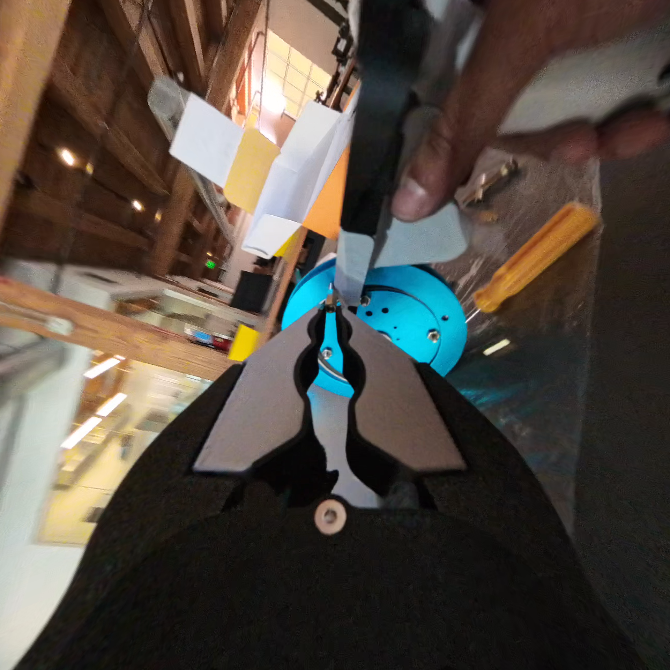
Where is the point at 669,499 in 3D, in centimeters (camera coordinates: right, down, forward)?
(11.3, 5.5, 9.5)

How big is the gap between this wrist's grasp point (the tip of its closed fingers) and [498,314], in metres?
0.110

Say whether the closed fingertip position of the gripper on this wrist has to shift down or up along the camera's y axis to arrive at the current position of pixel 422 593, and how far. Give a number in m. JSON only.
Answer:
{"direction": "down", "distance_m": 0.054}

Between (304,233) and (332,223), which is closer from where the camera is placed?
(332,223)

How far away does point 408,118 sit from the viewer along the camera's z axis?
0.101 m

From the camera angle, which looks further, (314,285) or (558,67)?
(314,285)

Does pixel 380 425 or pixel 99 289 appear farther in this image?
pixel 99 289

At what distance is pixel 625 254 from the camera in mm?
131

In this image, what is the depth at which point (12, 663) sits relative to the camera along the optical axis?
11.920 feet

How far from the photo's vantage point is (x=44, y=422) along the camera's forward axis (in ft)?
11.410

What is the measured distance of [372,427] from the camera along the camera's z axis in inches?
2.88

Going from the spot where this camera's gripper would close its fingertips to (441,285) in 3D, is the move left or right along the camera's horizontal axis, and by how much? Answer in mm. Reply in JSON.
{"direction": "right", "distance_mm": 60}

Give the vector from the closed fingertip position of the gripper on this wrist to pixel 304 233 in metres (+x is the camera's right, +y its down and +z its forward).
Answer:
(-0.148, -0.471, 1.193)

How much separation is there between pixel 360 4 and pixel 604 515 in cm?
18.8

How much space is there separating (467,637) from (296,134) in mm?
988

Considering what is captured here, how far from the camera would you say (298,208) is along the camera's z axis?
0.735 m

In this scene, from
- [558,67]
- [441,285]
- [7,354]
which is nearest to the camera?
[558,67]

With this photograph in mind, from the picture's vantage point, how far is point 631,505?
10.2cm

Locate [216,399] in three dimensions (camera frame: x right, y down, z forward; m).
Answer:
(-0.034, 0.019, 0.081)

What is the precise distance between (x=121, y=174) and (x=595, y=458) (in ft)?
21.019

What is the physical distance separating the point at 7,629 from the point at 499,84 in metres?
6.805

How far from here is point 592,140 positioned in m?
0.104

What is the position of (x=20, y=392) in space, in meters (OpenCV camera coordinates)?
(-3.032, 0.553, 2.706)

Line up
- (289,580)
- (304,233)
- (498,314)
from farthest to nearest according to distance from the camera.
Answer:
1. (304,233)
2. (498,314)
3. (289,580)

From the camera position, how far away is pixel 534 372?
14.9 centimetres

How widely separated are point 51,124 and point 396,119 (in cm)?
491.4

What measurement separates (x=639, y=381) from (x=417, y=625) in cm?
13.3
